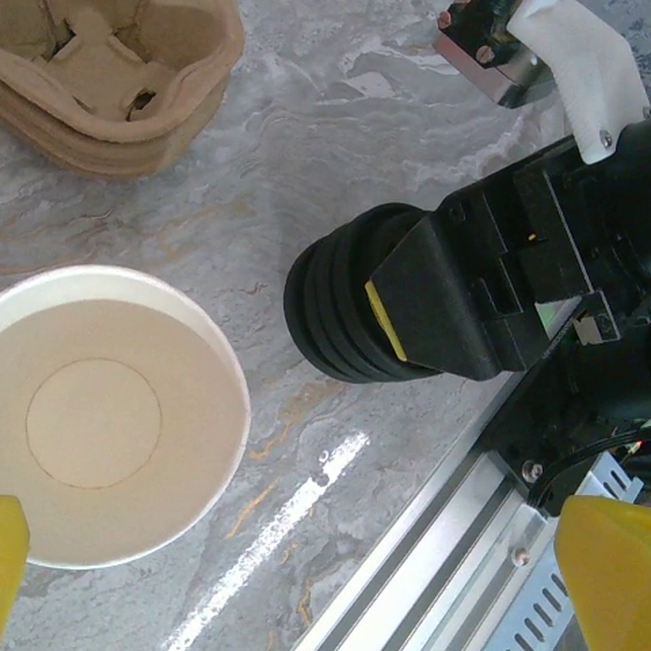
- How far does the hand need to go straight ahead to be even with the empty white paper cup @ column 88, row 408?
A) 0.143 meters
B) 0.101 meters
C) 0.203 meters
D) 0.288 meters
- A
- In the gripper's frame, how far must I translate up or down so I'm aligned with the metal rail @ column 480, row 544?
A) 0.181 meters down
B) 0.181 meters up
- A
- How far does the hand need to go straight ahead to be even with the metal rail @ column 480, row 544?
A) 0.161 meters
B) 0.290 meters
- A
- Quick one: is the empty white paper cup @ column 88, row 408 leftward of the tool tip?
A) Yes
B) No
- A
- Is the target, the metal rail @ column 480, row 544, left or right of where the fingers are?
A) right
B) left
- A
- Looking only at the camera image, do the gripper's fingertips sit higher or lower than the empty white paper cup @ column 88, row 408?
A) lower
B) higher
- A
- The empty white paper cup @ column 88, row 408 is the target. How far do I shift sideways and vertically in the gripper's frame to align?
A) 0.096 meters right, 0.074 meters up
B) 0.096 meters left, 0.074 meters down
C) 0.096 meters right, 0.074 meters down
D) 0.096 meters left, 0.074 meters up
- B
